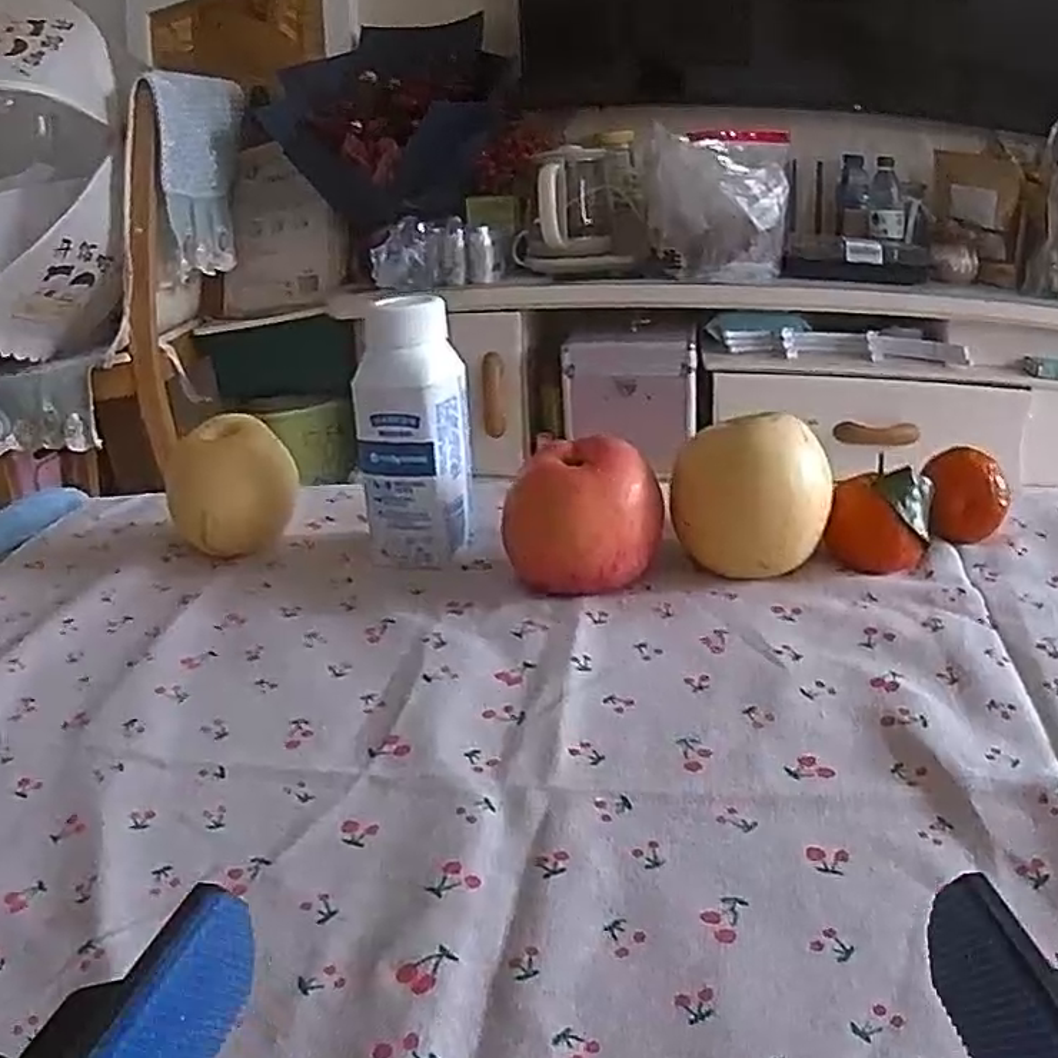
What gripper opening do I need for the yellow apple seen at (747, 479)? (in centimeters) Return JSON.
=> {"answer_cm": 7.5}
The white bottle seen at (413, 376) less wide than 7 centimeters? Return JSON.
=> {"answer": true}
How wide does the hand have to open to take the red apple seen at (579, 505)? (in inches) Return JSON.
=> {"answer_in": 2.9}
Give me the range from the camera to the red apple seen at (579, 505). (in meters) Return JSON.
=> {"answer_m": 0.384}
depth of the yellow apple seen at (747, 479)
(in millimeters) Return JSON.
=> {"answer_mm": 394}
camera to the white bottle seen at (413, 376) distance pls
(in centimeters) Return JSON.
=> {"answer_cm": 39.7}
